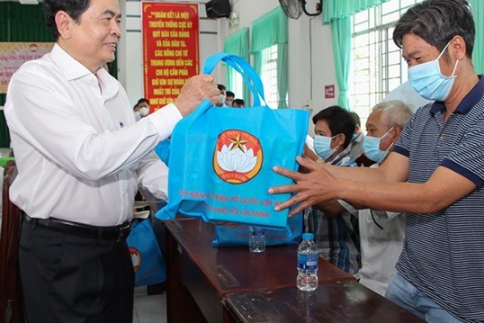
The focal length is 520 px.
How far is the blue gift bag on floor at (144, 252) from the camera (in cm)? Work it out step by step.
Endpoints: (139, 220), (151, 285)
Actual span ≈ 29.0 cm
Apparent span = √((151 - 139)² + (285 - 220)²) = 66 px
Distance = focal length × actual span / apparent span = 520 × 29.0 / 66 = 228.5 cm
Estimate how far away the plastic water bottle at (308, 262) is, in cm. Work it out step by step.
Endpoints: (308, 232), (307, 291)
Actual span ≈ 16.4 cm
Apparent span = √((308 - 307)² + (291 - 232)²) = 59 px
Distance = focal length × actual span / apparent span = 520 × 16.4 / 59 = 144.5 cm
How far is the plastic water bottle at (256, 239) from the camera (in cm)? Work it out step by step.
Endpoints: (257, 226), (257, 253)
Actual span ≈ 9.2 cm
Apparent span = 253 - 226 = 27 px
Distance = focal length × actual span / apparent span = 520 × 9.2 / 27 = 177.2 cm
